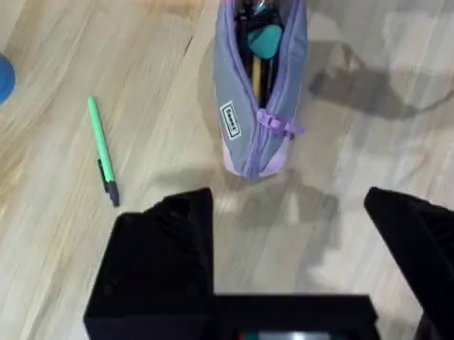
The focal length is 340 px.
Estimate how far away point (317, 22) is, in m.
0.439
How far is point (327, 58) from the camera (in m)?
0.434
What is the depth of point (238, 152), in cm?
38.2
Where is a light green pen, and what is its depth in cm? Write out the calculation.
Position in the image: (101, 150)
Edges: (89, 96), (115, 206)
Size in the image = sqrt((115 - 89)^2 + (206 - 96)^2) = 113 px
Real size: about 14.4 cm
Depth = focal length * real size / size in the image = 340 * 14.4 / 113 = 43.3 cm
